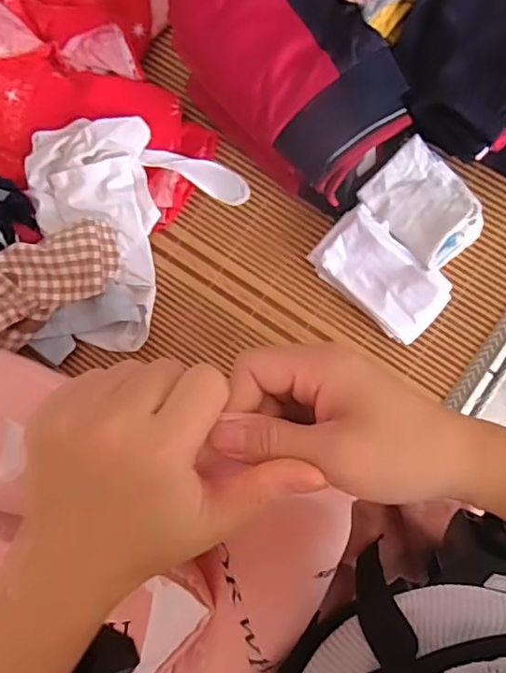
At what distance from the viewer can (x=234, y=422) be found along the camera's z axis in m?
0.244

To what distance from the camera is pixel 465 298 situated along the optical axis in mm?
752

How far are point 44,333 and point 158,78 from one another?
1.286 feet

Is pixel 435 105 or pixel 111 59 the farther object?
pixel 111 59

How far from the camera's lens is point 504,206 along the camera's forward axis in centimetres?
76.4

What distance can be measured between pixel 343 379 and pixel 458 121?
1.894ft

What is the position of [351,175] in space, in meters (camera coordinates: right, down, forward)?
(0.135, -0.215, 0.785)

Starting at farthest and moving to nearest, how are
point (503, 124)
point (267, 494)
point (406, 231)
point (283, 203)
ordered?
point (283, 203)
point (406, 231)
point (503, 124)
point (267, 494)

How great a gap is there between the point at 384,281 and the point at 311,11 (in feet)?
1.064

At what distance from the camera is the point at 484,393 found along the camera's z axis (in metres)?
0.728

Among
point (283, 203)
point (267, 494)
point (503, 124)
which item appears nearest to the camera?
point (267, 494)

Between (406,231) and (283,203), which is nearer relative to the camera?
(406,231)

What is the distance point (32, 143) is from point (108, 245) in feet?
0.633

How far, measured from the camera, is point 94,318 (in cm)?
82.2

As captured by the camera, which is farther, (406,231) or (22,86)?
(22,86)

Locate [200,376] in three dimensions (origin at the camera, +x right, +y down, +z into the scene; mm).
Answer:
(-21, 17, 237)

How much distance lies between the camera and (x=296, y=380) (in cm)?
23.9

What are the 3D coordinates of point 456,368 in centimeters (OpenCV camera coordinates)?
(27.2, 4.4, 73.8)

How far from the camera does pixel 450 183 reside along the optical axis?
29.56 inches

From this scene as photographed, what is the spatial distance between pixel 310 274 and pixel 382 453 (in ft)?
1.951

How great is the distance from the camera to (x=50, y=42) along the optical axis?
2.860 feet

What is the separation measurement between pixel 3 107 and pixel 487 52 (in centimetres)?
65.0

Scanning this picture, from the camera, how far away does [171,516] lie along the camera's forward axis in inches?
8.95
